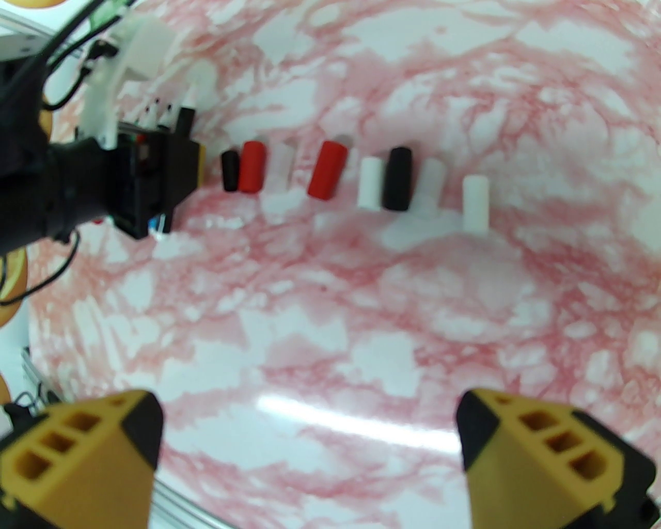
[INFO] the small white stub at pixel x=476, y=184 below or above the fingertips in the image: above
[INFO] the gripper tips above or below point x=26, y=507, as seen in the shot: above
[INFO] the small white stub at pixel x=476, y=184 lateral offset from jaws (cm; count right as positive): 9.2
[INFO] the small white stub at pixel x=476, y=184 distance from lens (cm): 17.8
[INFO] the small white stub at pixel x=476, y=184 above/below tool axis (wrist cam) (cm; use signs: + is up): 3.6
